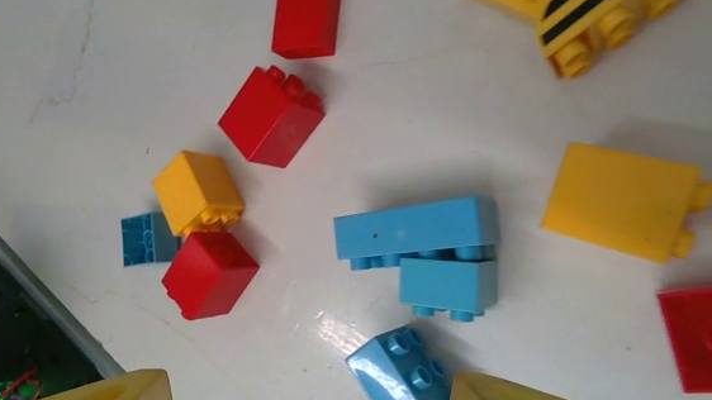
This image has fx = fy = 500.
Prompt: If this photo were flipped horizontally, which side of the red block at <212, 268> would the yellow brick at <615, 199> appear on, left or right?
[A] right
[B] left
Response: B

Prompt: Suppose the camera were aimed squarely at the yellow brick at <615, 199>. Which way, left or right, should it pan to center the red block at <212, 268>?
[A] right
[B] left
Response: B

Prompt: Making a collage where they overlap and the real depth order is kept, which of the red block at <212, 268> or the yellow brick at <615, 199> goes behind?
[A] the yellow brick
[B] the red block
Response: B

